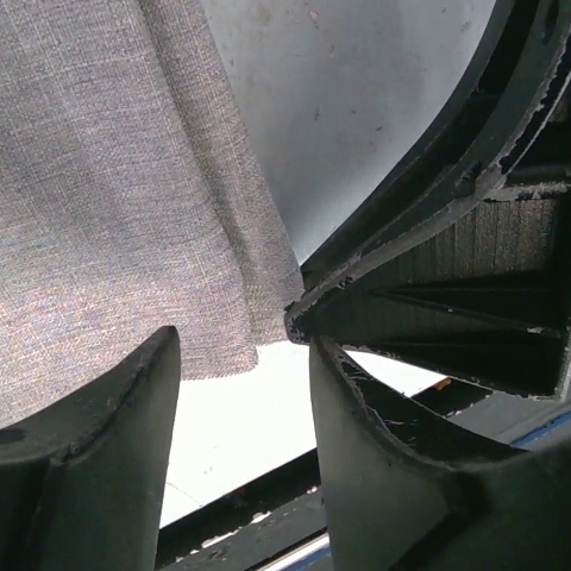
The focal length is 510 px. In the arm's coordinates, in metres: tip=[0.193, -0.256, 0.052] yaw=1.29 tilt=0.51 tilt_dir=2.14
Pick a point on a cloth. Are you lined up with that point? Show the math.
Cloth: at (7, 211)
Where the gripper would land: (199, 282)
Error right in the picture ~ -0.058 m
Error up in the picture ~ 0.035 m
Picture right, in the arm's axes = (cos(yaw), sin(yaw)) = (cos(1.29), sin(1.29)) = (0.277, 0.961)
Picture up, in the arm's axes = (-sin(yaw), cos(yaw)) = (-0.961, 0.277)
Move = error right * picture right + error up * picture up = -0.058 * (0.277, 0.961) + 0.035 * (-0.961, 0.277) = (-0.050, -0.046) m
Goal = tip + move = (0.193, -0.256) + (-0.050, -0.046) = (0.143, -0.302) m
Length of the move = sqrt((-0.050)**2 + (-0.046)**2) = 0.068 m
Lined up (within 0.02 m)? 0.068 >= 0.02, so no
